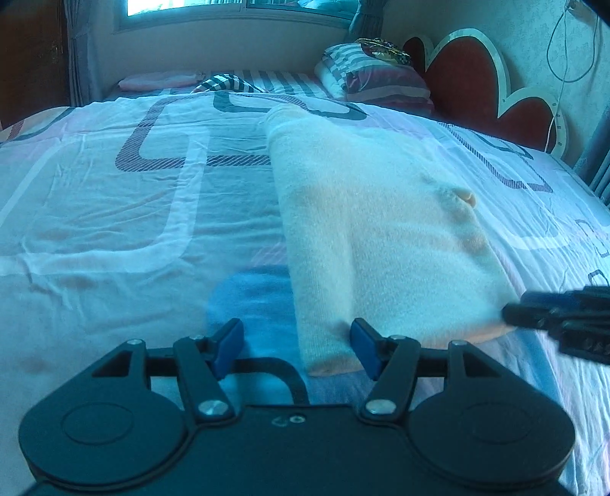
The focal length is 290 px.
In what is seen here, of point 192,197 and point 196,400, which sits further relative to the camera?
point 192,197

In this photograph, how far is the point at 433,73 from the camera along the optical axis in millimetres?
1333

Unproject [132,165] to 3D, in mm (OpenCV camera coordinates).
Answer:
(-182, -103, 261)

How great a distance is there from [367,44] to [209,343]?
1.81 m

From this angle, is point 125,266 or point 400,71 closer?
point 125,266

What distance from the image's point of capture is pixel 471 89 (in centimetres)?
109.8

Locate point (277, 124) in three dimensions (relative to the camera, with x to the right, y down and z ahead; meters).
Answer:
(-0.022, -0.142, 0.276)

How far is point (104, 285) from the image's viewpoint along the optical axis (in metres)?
0.16

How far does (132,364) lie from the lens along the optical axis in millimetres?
74

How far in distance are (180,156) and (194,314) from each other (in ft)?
0.65

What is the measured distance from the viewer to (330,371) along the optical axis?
0.14 metres

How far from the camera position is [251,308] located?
17.2 centimetres

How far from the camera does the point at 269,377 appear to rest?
0.14 meters

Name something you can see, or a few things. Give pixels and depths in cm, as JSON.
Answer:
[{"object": "folded cream garment", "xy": [374, 237], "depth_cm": 19.2}, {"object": "bed", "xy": [114, 214], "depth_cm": 20.0}, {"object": "headboard", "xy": [484, 80], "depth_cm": 99.0}]

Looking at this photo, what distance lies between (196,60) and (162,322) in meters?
1.95

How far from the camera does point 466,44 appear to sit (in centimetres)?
100.1

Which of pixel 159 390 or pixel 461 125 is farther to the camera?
pixel 461 125

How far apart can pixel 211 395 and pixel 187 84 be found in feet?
5.51
